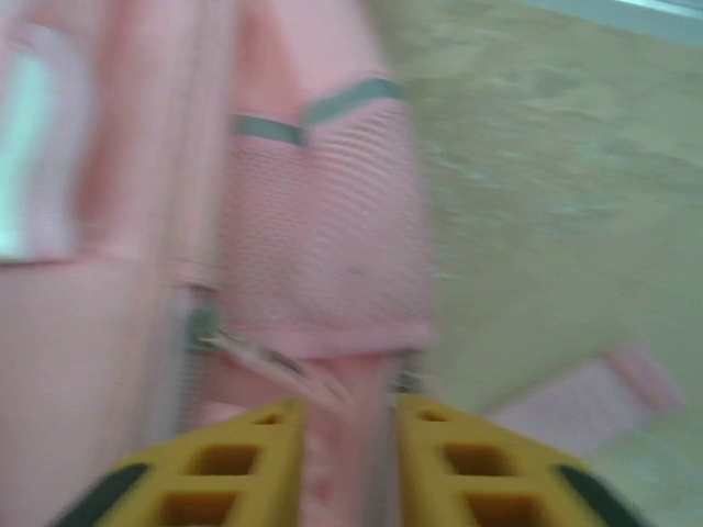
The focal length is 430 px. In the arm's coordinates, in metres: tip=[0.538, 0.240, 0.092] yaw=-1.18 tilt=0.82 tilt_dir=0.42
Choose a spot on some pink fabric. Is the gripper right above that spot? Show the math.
Pink fabric: at (599, 401)
Spot straight below the gripper: (359, 419)
Gap right in the picture ~ 0.089 m
Gap up in the picture ~ 0.006 m
Picture right, in the arm's axes = (cos(yaw), sin(yaw)) = (cos(-1.18), sin(-1.18)) = (0.381, -0.925)
Picture up, in the arm's axes = (-sin(yaw), cos(yaw)) = (0.925, 0.381)
Move = gap right * picture right + gap up * picture up = 0.089 * (0.381, -0.925) + 0.006 * (0.925, 0.381) = (0.039, -0.080) m
New position = tip + move = (0.538, 0.240) + (0.039, -0.080) = (0.577, 0.160) m
Length of the move = sqrt(0.039**2 + (-0.080)**2) = 0.089 m
Lined up (within 0.02 m)? 0.089 >= 0.02, so no
